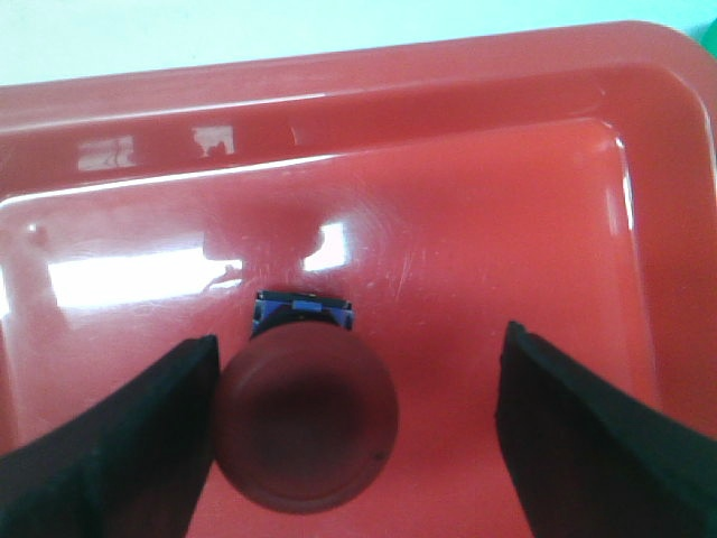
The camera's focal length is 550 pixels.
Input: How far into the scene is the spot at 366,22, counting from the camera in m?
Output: about 0.192 metres
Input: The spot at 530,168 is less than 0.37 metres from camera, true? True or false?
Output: true
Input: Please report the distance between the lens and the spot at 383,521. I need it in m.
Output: about 0.190 metres
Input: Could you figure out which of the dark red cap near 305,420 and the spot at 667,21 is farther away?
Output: the spot at 667,21
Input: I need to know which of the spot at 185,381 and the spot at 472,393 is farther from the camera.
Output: the spot at 472,393
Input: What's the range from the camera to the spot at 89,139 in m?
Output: about 0.155 metres
